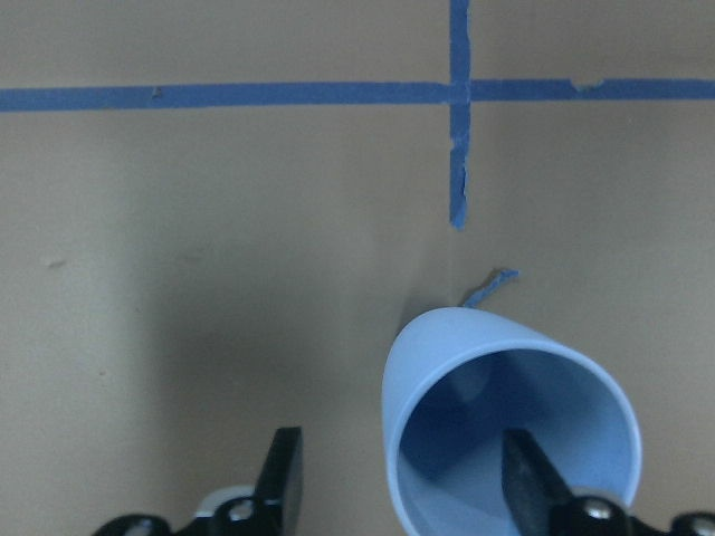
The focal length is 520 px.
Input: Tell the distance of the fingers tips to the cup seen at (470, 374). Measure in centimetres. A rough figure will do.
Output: 11 cm
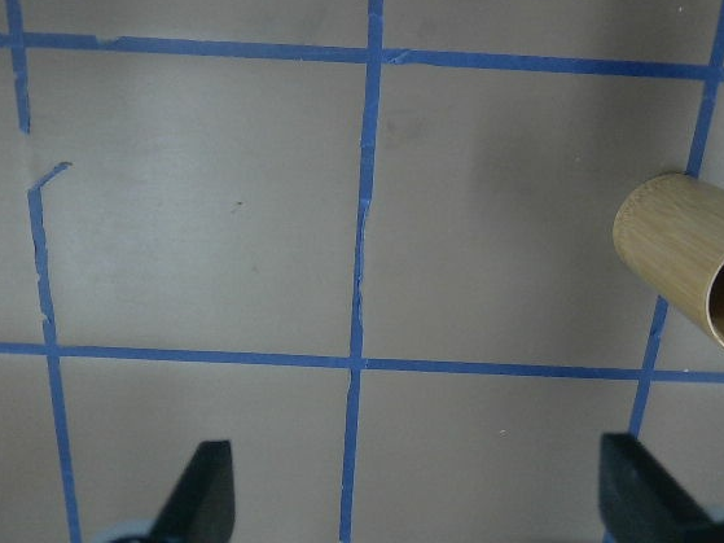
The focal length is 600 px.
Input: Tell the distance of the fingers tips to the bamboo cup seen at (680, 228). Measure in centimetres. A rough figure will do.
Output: 28 cm
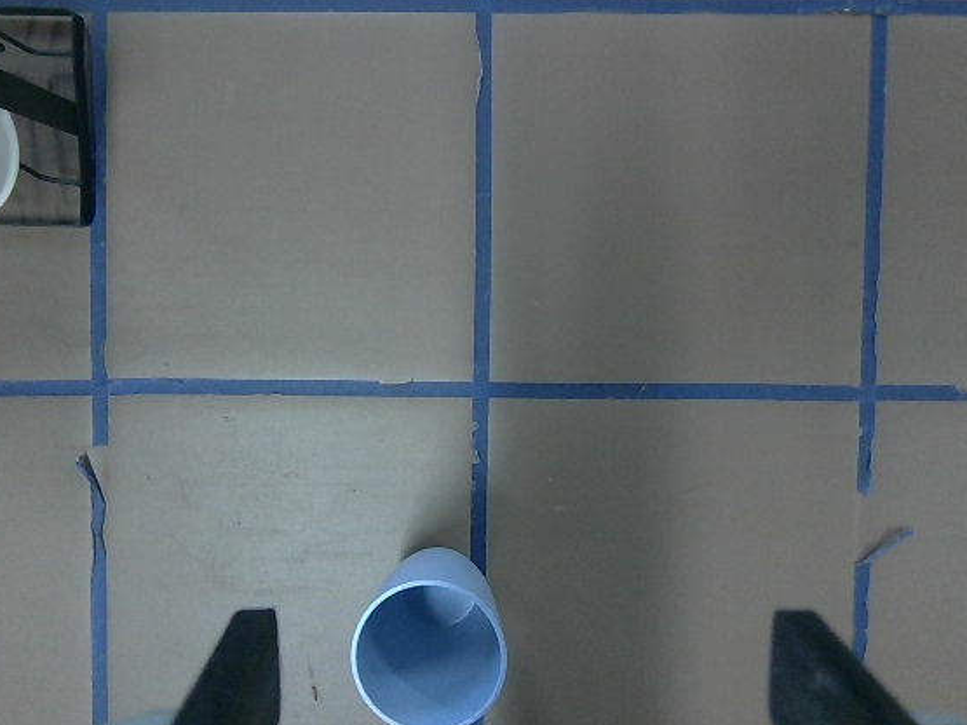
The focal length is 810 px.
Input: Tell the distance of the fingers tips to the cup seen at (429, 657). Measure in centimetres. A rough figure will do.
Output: 34 cm
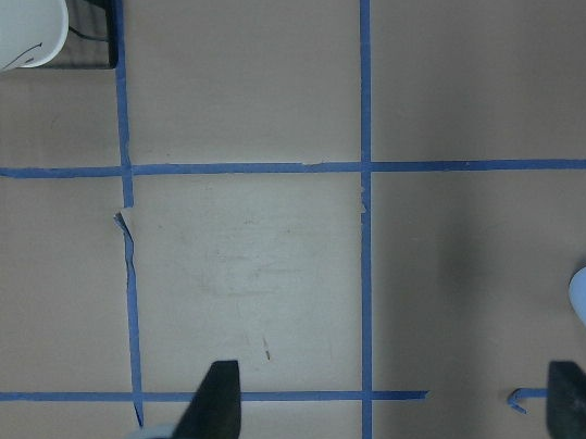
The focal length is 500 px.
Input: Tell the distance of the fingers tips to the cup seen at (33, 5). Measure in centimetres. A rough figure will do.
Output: 40 cm
